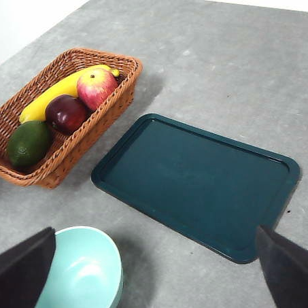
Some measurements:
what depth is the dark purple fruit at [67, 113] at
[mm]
Looks like 490 millimetres.
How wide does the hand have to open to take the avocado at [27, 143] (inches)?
About 3.2 inches across.
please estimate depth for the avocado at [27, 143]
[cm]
About 47.5 centimetres.
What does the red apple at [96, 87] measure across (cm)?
Around 7.0 centimetres, I'd say.
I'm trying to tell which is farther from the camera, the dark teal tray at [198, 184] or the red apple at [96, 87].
The red apple lies farther out.
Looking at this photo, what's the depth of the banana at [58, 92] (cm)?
It's roughly 54.5 centimetres from the lens.
